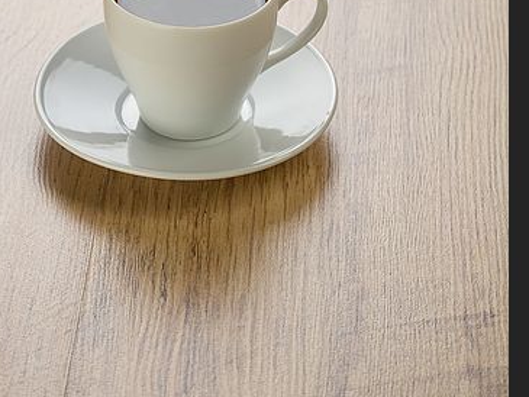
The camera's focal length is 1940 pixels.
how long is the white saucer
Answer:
About 0.123 metres.
